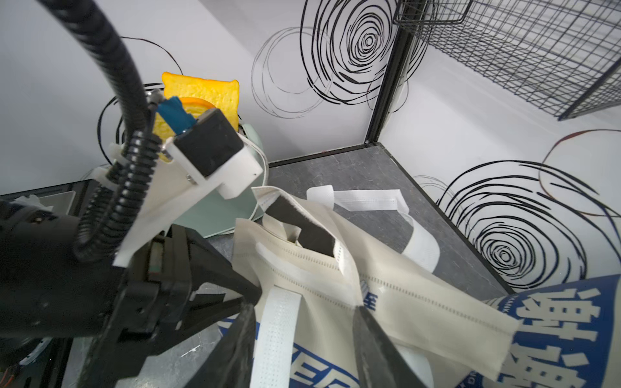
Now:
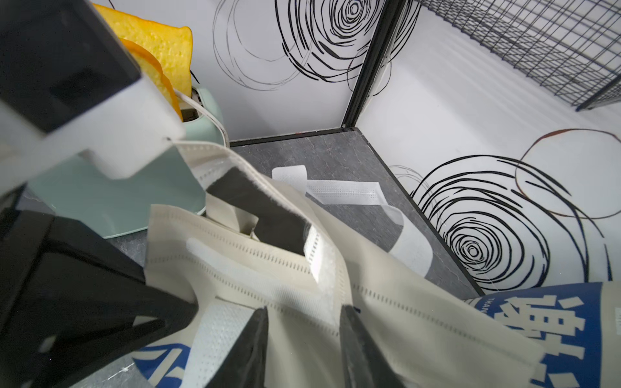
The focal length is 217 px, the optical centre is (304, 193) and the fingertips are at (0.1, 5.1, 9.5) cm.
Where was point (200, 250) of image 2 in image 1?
[263, 251]
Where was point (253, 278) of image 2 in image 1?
[299, 273]
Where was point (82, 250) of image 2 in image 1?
[202, 245]
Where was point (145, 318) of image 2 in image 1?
[230, 297]
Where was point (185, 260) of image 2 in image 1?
[254, 257]
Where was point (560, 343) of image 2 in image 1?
[576, 330]
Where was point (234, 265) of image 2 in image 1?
[285, 263]
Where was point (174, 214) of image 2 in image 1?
[248, 225]
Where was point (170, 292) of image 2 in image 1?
[246, 278]
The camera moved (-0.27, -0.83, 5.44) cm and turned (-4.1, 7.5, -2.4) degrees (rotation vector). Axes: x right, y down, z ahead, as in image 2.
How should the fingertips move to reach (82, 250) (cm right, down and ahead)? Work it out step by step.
In image 1: (202, 245)
Lens distortion: small
Without the rotation = (202, 245) rotated by (4.1, -7.5, 2.4) degrees = (165, 227)
Parallax in x = 165 - 82 = 83 px
Pixels from centre = 165 - 304 = -139 px
Depth = (focal length * move right - pixels from centre * move ahead) / parallax = (217 * (-0.27) - (-139) * 5.44) / 83 = (-58.59 - (-756.16)) / 83 = 697.57 / 83 = 8.4 cm
Right of the camera = (x - centre x) * depth / focal length = (82 - 304) * 8.4 / 217 = -8.6 cm
Down from the camera = (y - centre y) * depth / focal length = (250 - 193) * 8.4 / 217 = 2.2 cm
Offset = (right, down, depth) - fingertips = (-8.6, 2.2, 8.4) - (0.1, 5.1, 9.5) = (-8.7, -2.9, -1.1) cm
If I closed now, would that point be between the fingertips? no
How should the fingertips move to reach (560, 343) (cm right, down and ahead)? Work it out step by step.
In image 1: (576, 330)
Lens distortion: small
Without the rotation = (576, 330) rotated by (4.1, -7.5, 2.4) degrees = (500, 302)
Parallax in x = 500 - 560 = -60 px
Pixels from centre = 500 - 304 = 196 px
Depth = (focal length * move right - pixels from centre * move ahead) / parallax = (217 * (-0.27) - 196 * 5.44) / (-60) = (-58.59 - 1066.24) / (-60) = -1124.83 / (-60) = 18.7 cm
Right of the camera ≈ 22.1 cm
Down from the camera ≈ 12.1 cm
Offset = (right, down, depth) - fingertips = (22.1, 12.1, 18.7) - (0.1, 5.1, 9.5) = (22.0, 7.0, 9.2) cm
If I closed now, would that point be between the fingertips? no
